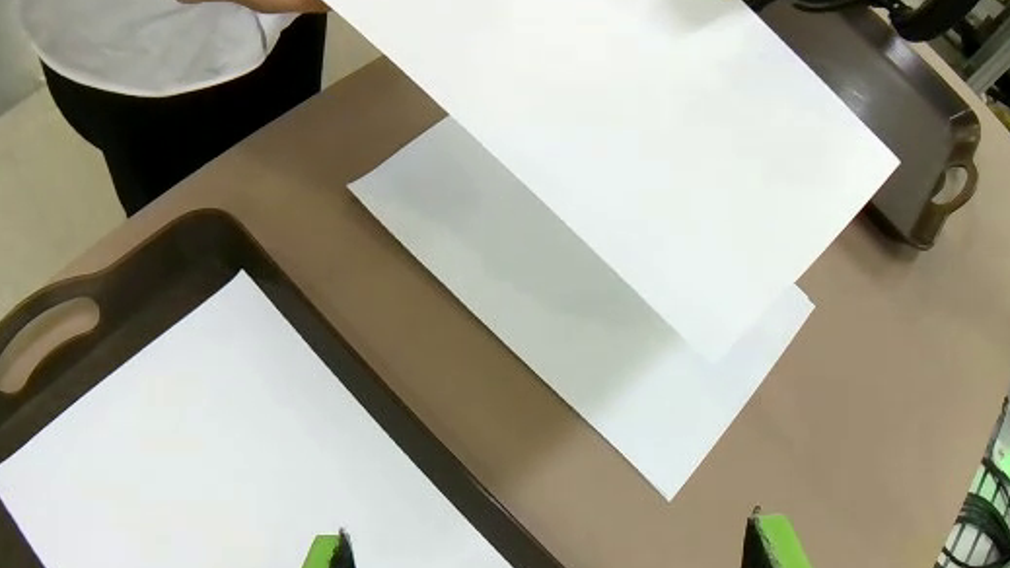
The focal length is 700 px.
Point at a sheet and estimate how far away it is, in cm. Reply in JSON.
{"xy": [662, 401], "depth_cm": 46.4}
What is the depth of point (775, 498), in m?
0.457
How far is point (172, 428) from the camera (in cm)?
37.3
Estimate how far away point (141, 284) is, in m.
0.394
